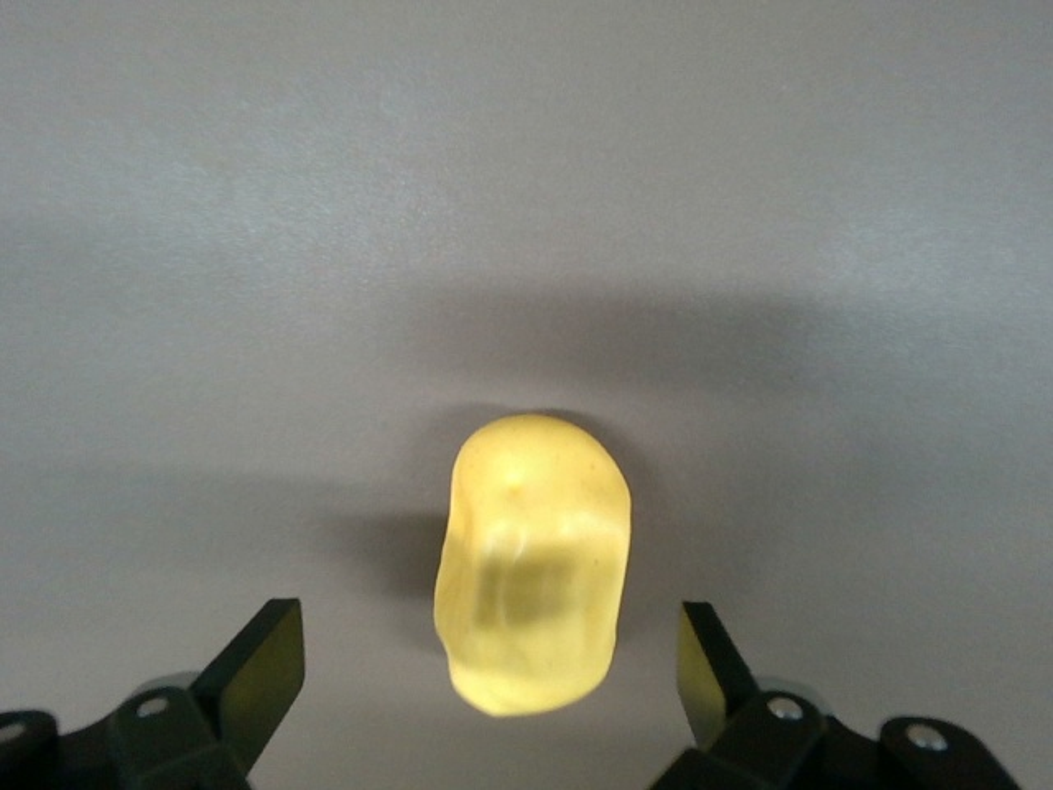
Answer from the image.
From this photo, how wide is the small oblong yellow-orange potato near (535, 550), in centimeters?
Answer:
Approx. 5.1cm
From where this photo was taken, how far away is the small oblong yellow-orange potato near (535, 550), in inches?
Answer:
Approx. 6.5in
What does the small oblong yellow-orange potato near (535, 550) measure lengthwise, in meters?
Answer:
Approx. 0.083m
